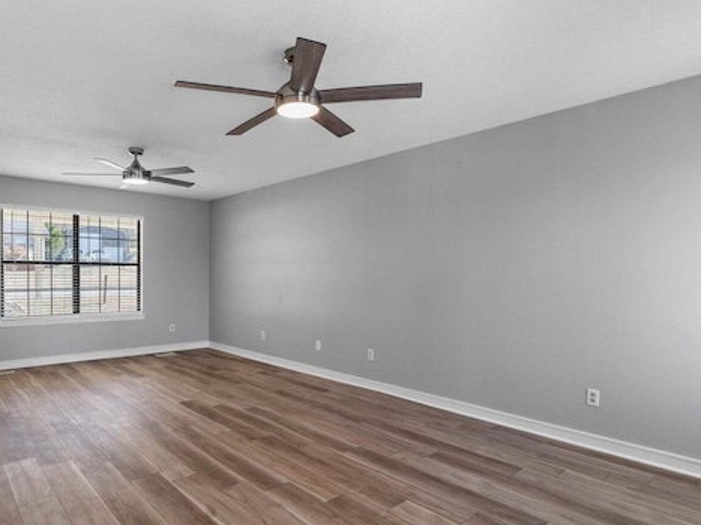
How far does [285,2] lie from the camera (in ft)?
6.85

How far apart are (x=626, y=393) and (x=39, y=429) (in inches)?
176

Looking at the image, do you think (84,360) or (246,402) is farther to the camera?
(84,360)

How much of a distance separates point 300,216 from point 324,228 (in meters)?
0.51

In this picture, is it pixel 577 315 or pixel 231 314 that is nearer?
pixel 577 315

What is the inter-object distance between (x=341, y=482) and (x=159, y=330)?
5.19m

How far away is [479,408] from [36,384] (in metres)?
4.74

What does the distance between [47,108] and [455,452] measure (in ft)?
13.2

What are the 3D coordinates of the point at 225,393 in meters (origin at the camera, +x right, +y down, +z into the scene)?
(-1.34, 1.40, 4.58)

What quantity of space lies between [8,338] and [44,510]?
4303 millimetres

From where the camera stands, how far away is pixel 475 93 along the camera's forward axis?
3.34m

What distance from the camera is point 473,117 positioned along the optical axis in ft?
12.6

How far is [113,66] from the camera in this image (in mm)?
2632

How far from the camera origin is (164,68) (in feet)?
8.81

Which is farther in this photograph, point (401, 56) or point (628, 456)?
point (628, 456)

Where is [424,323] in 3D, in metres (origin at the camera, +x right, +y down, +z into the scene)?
(0.72, 0.62, 4.59)

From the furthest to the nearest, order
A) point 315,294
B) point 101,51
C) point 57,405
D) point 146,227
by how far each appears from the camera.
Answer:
point 146,227 > point 315,294 > point 57,405 > point 101,51

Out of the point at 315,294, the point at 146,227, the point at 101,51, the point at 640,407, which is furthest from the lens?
the point at 146,227

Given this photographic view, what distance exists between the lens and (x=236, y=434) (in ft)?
11.2

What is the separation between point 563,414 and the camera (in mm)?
3652

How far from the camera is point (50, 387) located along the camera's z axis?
4547 millimetres

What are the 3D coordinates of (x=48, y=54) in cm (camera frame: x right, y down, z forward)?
(-178, -122, 245)

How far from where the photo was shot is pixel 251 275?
22.0ft
